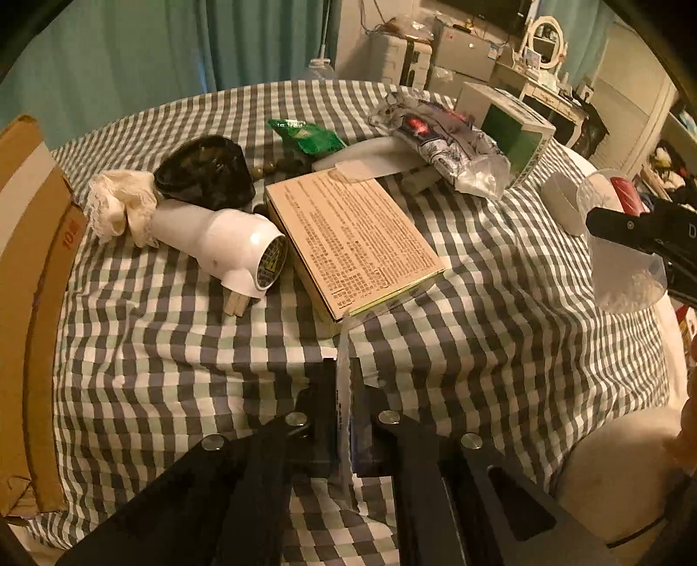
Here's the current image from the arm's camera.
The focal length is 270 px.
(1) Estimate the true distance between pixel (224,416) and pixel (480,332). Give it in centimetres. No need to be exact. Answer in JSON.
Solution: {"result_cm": 15}
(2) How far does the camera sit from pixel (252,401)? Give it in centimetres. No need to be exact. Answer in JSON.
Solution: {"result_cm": 13}
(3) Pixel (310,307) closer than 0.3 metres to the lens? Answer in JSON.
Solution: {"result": true}
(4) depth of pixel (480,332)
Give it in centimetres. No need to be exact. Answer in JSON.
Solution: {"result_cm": 15}
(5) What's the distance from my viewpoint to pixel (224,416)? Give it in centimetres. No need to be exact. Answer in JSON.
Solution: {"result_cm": 12}
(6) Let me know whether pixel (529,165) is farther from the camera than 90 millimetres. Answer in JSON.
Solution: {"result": true}
